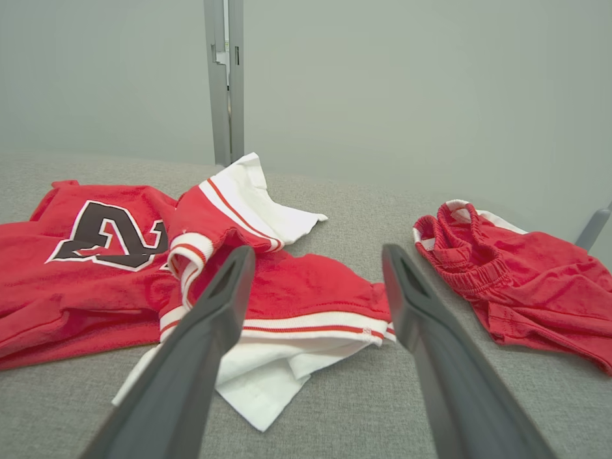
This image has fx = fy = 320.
Q1. distance camera the garment seen at column 103, row 277
Write numbers in words.
A1. Two hundred seventeen millimetres

Q2. The spot at column 536, row 178 — depth? Write numbers in words.
A2. Seven hundred seventy-eight millimetres

Q3. Is the distance from the camera to the spot at column 468, row 236 smaller than the distance from the camera to the spot at column 355, row 339? Write 1 for yes and 0 for no.
A3. 0

Q4. For this image, determine the depth of the spot at column 530, row 155. Write numbers in words.
A4. Seven hundred fifty-two millimetres

Q5. Which is nearer to the camera, would you say: the spot at column 480, row 336 or the spot at column 364, row 143?
A5. The spot at column 480, row 336

Q6. More than 2000 millimetres between the camera and the spot at column 545, row 132? Write 1 for yes and 0 for no.
A6. 0

